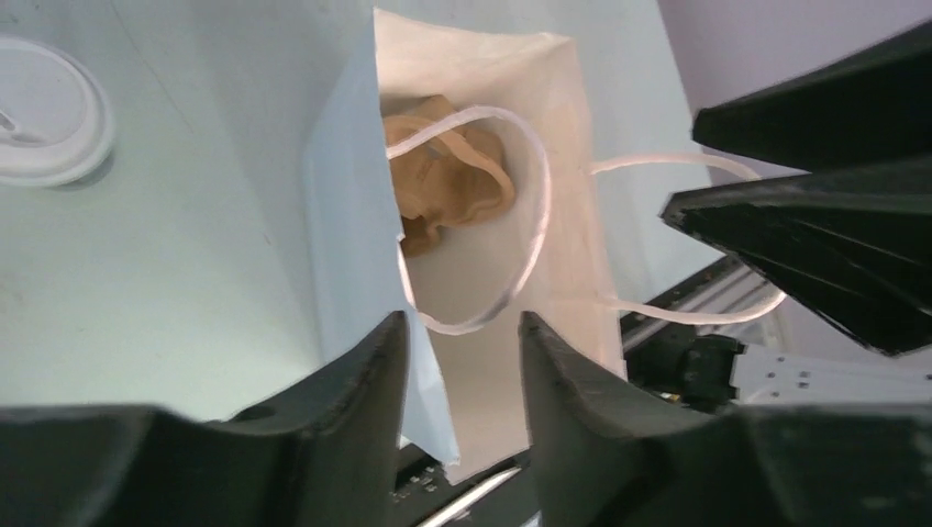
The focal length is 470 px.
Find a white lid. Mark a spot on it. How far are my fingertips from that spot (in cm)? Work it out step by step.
Where the fingertips would meet: pixel (463, 321), depth ~ 14.9 cm
White lid: pixel (56, 120), depth ~ 28.3 cm
Ahead = object depth - fingertip depth = 28.3 - 14.9 = 13.4 cm
Right of the fingertips ~ -24.8 cm
Down from the fingertips ~ -10.6 cm
Total distance = sqrt(ahead**2 + right**2 + down**2) = sqrt(13.4**2 + (-24.8)**2 + (-10.6)**2) = 30.1 cm
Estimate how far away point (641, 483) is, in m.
0.050
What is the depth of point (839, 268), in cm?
14.4
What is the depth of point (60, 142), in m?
0.284
